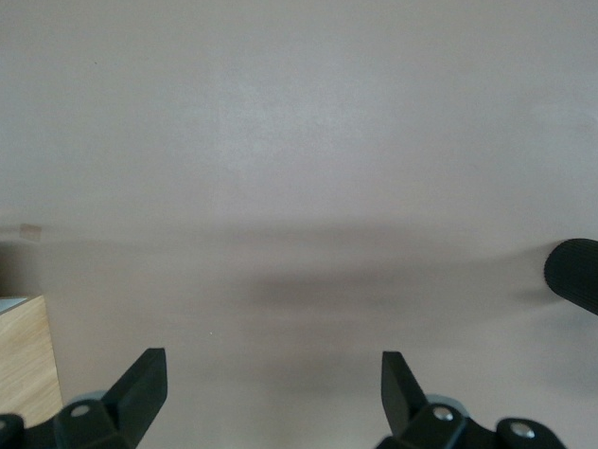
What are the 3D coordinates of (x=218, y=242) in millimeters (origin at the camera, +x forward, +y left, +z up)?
(539, 119, -27)

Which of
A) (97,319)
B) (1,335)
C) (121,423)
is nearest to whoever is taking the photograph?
(121,423)

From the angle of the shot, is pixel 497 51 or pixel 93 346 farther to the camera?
pixel 93 346

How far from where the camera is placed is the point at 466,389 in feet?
1.90

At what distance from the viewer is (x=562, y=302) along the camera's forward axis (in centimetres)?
55.9

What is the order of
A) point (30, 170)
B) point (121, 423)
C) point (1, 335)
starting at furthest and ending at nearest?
point (30, 170)
point (1, 335)
point (121, 423)

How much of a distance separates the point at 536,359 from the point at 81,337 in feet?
2.33

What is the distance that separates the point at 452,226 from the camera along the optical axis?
53.9 centimetres

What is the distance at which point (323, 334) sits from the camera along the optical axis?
0.56m

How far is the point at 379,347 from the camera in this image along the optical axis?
56.7 cm

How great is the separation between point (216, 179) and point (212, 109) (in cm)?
9.7

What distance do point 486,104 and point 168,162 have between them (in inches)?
18.01

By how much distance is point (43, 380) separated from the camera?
538 millimetres

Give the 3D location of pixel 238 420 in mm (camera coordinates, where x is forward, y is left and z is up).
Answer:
(584, 96, -314)

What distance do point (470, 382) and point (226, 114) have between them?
1.824 feet

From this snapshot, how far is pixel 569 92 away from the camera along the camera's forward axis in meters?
0.51

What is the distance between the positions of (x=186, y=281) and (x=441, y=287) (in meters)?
0.38

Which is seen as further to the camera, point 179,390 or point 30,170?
point 179,390

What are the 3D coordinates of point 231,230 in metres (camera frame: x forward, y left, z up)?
(0.536, 0.099, -0.009)

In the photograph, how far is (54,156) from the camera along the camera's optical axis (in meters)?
0.52

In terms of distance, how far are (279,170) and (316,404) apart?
373 millimetres

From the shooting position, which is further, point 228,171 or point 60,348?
point 60,348

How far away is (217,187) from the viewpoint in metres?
0.53
